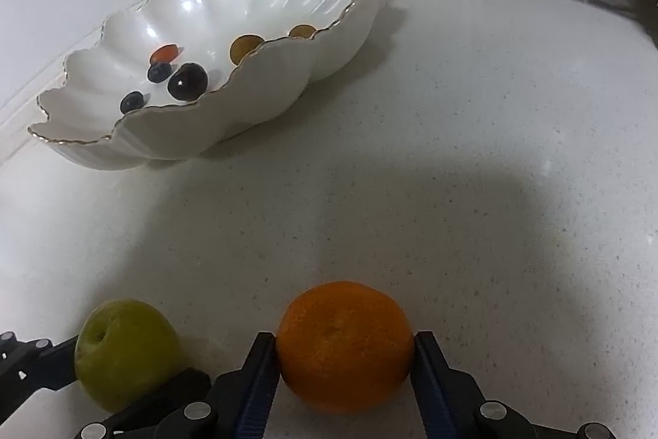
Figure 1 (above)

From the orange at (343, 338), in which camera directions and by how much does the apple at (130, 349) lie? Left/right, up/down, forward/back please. left 7.6 centimetres, then down 1.0 centimetres, then forward 0.7 centimetres
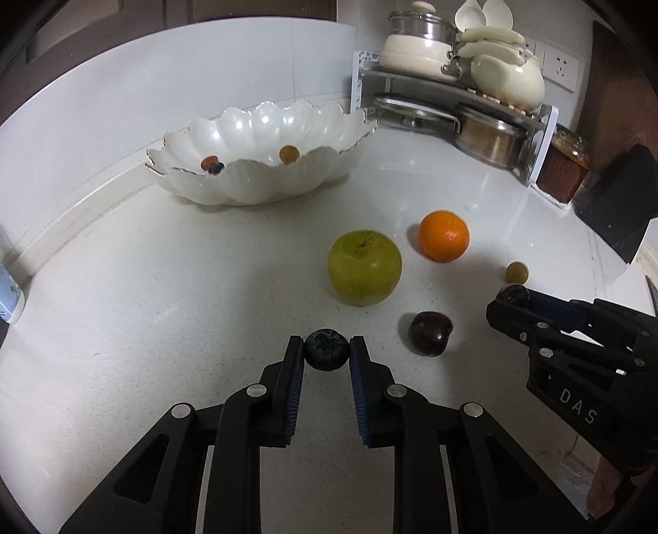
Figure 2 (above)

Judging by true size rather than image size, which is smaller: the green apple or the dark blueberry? the dark blueberry
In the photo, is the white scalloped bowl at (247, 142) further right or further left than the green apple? left
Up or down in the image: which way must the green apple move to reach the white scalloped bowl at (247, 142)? up
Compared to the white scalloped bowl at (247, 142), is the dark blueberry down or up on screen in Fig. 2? down
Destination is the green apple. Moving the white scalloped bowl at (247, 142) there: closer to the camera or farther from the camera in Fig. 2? closer
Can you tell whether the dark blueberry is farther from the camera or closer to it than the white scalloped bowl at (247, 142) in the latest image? closer
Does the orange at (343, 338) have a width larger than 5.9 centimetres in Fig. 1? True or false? false
